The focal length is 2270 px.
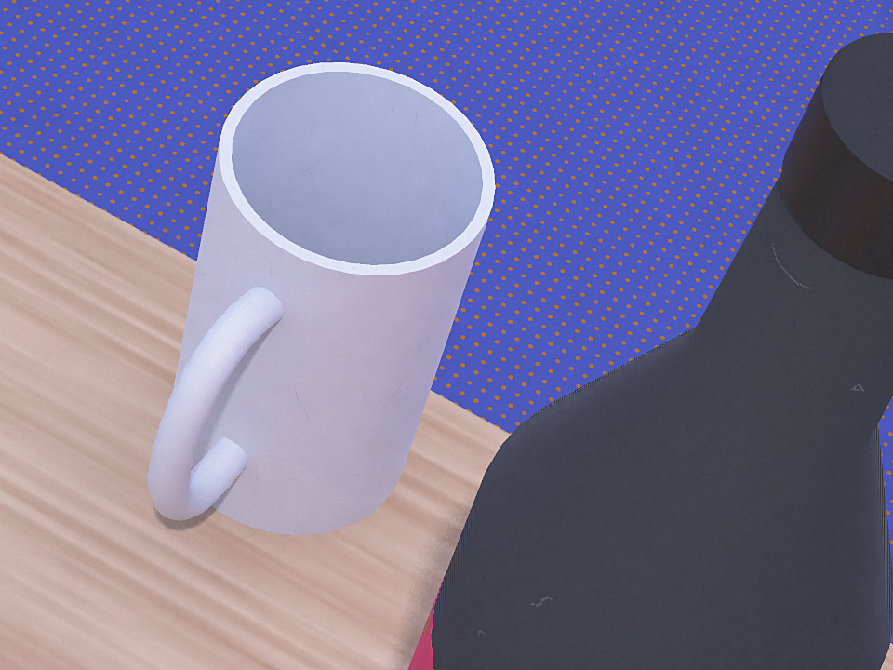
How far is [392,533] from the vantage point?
0.608 meters

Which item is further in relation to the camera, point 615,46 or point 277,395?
point 615,46

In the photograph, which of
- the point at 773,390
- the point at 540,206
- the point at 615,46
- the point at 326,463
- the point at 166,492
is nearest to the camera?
the point at 773,390

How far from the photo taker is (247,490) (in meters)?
0.588

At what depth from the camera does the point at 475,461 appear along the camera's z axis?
628 millimetres

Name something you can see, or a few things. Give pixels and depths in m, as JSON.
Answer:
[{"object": "mug", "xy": [312, 314], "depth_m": 0.527}]

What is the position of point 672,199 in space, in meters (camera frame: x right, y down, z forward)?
(0.185, -0.111, 1.864)

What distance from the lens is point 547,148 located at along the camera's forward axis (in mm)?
1870

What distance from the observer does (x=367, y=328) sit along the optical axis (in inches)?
20.91

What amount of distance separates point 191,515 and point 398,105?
0.113 m

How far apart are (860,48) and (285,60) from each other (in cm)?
158.2

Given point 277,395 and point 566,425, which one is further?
point 277,395

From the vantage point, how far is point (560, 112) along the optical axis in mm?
1899

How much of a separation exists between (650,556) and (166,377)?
28.9cm

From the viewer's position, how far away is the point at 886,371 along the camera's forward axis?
0.329 metres

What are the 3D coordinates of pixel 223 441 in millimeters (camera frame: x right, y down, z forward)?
(-57, 27, 577)

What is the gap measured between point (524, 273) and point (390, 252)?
1190 mm

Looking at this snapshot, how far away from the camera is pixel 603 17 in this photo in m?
1.979
